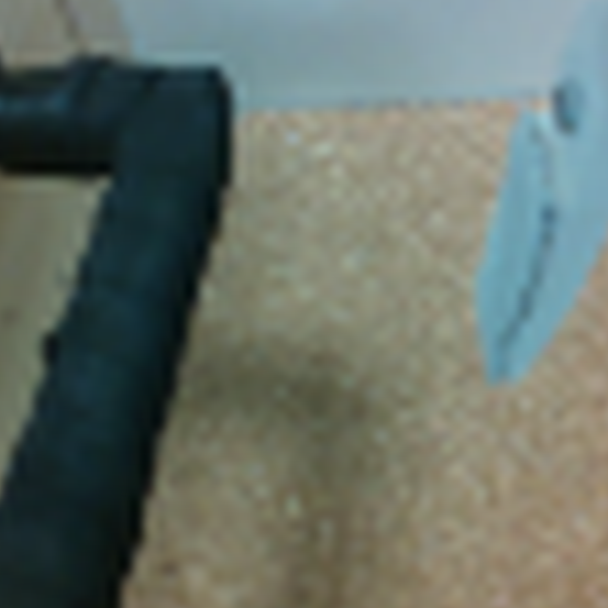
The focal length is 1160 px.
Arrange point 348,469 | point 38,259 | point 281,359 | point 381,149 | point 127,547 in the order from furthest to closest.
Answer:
point 381,149, point 281,359, point 348,469, point 38,259, point 127,547

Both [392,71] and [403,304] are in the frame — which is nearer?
[403,304]

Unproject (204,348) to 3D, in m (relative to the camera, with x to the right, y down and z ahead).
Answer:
(-0.038, 0.017, 0.446)

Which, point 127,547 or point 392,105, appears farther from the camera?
point 392,105

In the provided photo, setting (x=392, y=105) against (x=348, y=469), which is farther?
(x=392, y=105)

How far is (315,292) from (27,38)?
0.500 feet

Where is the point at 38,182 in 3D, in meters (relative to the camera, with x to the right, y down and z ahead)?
(-0.083, -0.038, 0.363)

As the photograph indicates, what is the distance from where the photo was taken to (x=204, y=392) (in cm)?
43.3

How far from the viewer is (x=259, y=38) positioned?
50.4 cm

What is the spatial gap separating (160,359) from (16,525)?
0.051m

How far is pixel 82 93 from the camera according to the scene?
1.018 ft

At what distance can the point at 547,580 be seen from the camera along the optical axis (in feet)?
1.191

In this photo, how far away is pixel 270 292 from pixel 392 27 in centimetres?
12.7

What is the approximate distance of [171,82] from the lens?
306 millimetres

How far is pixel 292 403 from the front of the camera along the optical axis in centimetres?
42.2

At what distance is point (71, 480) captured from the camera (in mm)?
231

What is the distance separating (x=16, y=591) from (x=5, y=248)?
150 millimetres

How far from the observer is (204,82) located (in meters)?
0.305

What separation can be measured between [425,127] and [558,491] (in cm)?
18.3

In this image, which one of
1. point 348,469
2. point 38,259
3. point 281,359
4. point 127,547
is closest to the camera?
point 127,547

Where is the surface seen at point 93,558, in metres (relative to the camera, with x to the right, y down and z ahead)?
(-0.041, 0.049, 0.224)

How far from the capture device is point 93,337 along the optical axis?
0.254m

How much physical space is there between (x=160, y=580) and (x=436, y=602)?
0.301 feet
